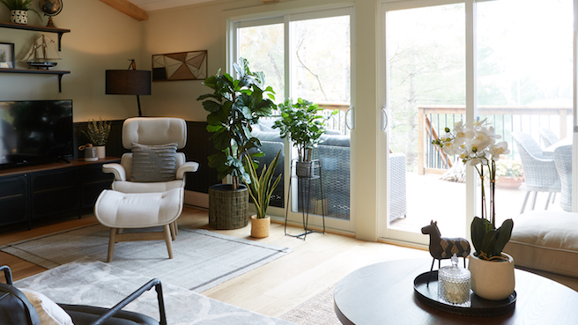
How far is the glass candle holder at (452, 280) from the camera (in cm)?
175.7
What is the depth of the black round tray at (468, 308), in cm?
172.9
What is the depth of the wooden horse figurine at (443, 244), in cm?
189.6
